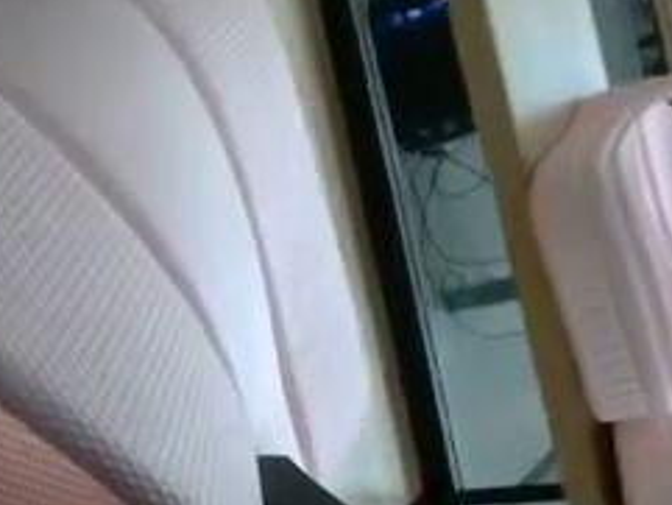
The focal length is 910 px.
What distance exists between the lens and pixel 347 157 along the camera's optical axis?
22.18 inches

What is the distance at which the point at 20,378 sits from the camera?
73mm

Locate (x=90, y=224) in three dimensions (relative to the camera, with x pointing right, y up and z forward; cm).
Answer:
(-2.4, 0.3, 8.8)

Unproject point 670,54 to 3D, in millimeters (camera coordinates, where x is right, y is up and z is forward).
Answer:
(1016, 607, 3153)

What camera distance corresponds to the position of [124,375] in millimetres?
81

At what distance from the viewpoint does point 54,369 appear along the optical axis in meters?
0.075

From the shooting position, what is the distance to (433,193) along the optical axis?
322.5 cm

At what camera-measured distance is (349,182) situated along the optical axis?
561 millimetres

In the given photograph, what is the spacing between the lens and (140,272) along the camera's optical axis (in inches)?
3.57

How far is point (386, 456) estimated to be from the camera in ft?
1.720

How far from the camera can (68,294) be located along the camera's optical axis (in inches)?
3.19
